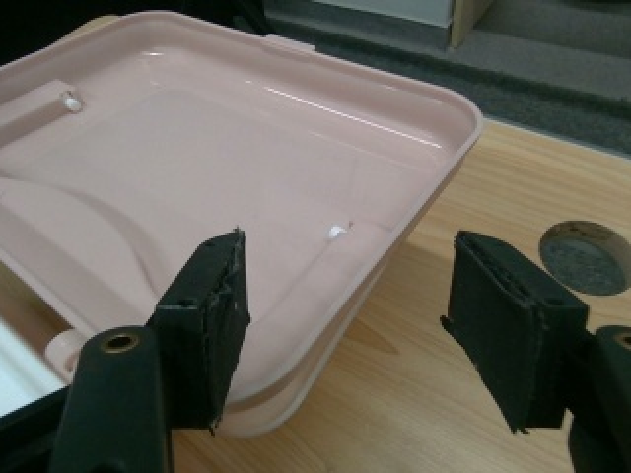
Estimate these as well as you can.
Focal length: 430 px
Question: Report the depth value at the lid seen at x=194, y=148.
A. 11.0 centimetres
B. 20.1 centimetres
Answer: B

Question: Pick the nearer of pixel x=363, y=369 and pixel x=572, y=125.
A. pixel x=572, y=125
B. pixel x=363, y=369
Answer: B

Question: Is pixel x=280, y=324 or is pixel x=210, y=454 the farther one from the camera?
A. pixel x=210, y=454
B. pixel x=280, y=324
Answer: A

Question: Tell me by how much pixel x=535, y=249 is farther from the camera than pixel x=334, y=83.
A. 8.5 centimetres
B. 4.0 centimetres
C. 1.9 centimetres
D. 0.9 centimetres
Answer: B

Question: Give me the depth of pixel x=46, y=71.
A. 10.5 centimetres
B. 22.6 centimetres
Answer: B

